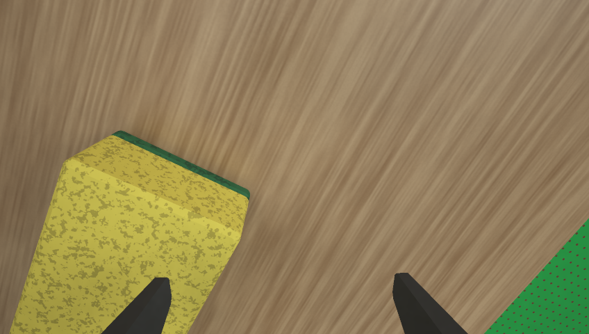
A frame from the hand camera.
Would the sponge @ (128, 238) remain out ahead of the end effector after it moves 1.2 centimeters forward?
yes
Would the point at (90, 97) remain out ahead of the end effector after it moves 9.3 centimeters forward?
no
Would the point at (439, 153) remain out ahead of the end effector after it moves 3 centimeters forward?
yes
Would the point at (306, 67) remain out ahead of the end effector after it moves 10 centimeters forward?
no
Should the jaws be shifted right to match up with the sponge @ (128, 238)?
no
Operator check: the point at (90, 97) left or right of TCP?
left
